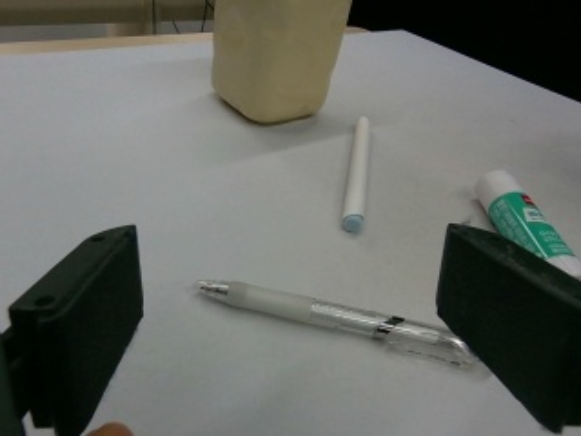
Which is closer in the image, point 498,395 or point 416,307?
point 498,395

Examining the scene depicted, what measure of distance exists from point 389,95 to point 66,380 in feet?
1.412

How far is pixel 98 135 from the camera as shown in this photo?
0.891 ft

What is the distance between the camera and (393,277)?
0.218 meters

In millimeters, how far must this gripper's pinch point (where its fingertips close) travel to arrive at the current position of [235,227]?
115

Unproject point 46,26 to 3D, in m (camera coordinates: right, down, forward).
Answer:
(-0.936, -0.736, 1.432)

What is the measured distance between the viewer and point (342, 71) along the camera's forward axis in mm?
467

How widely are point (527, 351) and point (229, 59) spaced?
28.5 cm

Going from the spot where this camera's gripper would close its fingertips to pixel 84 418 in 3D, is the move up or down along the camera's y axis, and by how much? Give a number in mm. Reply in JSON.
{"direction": "down", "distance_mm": 25}

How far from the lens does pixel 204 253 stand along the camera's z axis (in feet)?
0.670

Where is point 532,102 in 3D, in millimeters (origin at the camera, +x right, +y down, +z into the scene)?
(288, -137, 491)

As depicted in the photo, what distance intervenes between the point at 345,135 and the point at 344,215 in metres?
0.120

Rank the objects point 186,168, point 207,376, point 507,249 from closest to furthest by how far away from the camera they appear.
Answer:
point 507,249
point 207,376
point 186,168

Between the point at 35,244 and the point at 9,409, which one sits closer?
the point at 9,409

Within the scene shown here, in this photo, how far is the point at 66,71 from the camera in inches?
13.42

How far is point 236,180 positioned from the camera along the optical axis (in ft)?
0.854

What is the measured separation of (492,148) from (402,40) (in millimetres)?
328

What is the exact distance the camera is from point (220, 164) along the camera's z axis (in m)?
0.272

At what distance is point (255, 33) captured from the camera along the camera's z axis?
0.869ft

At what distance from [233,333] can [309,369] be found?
0.036 m

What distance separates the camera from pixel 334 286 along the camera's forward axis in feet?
0.674

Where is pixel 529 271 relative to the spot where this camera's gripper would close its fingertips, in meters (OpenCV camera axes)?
(0.045, 0.003, -0.036)

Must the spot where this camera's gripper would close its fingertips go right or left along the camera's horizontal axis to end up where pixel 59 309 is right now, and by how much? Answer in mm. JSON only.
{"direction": "left", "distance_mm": 34}

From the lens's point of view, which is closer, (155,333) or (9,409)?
(9,409)

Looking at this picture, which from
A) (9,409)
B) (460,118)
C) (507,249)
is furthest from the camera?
(460,118)

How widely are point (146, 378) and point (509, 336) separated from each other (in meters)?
0.126

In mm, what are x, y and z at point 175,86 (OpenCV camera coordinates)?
(-107, -121, 356)
